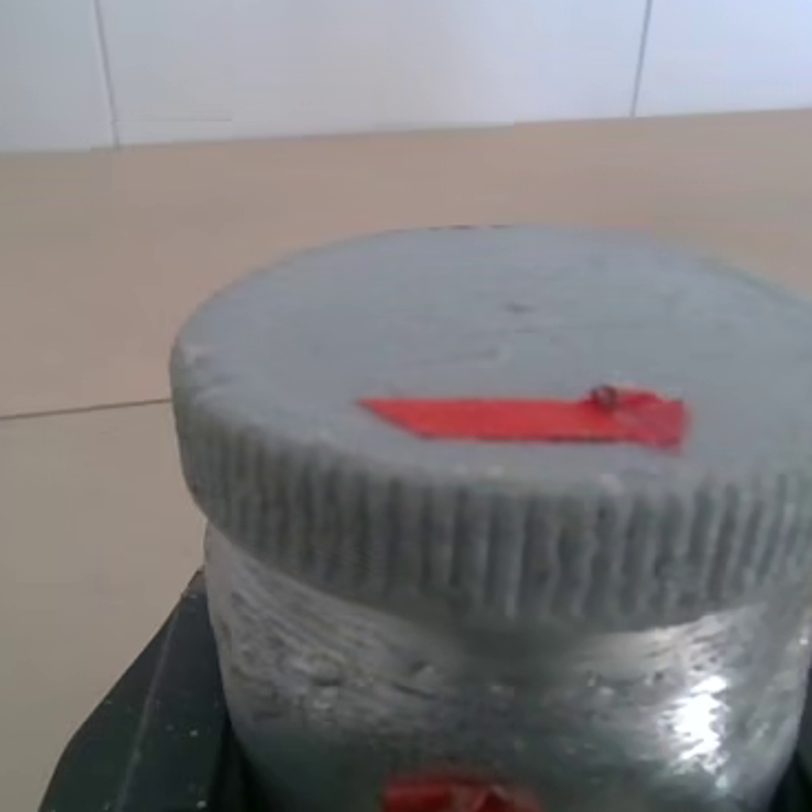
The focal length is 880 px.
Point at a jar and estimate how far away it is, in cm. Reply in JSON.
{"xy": [561, 621], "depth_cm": 5.1}
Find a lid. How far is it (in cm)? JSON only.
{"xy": [501, 334], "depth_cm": 6.2}
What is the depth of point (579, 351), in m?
0.060
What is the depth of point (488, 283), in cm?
6.9
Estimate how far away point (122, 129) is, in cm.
55.2
